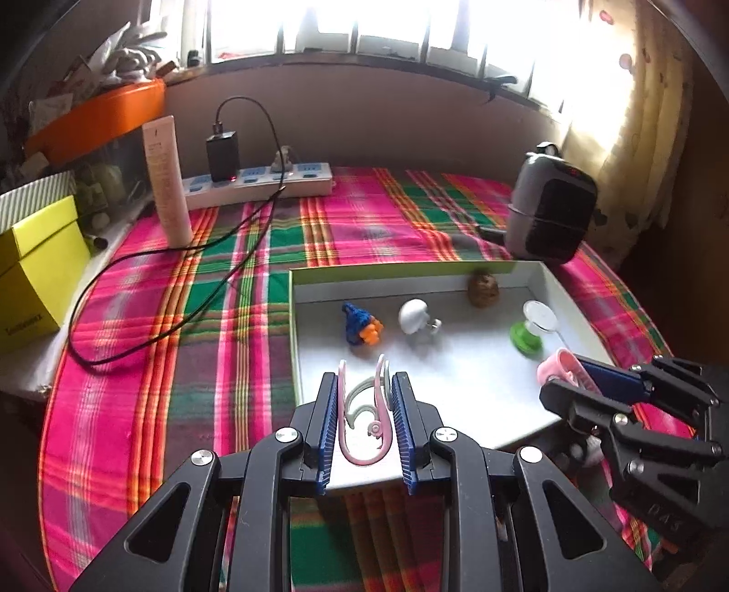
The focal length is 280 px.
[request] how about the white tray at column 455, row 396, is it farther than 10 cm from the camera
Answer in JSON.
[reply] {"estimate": true}
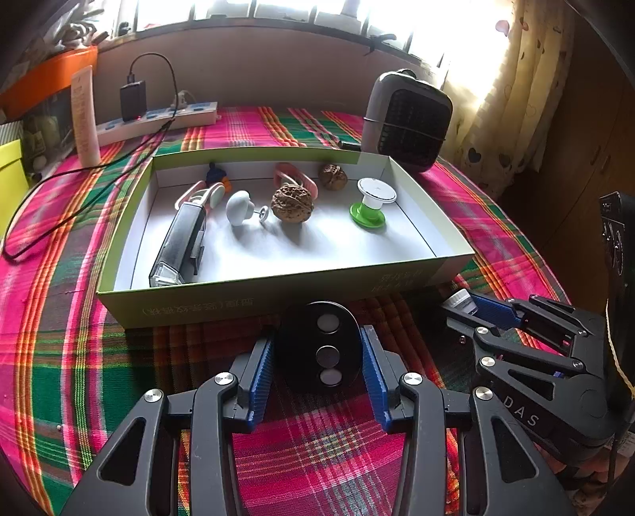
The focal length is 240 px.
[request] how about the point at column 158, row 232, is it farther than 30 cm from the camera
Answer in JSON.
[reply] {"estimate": false}
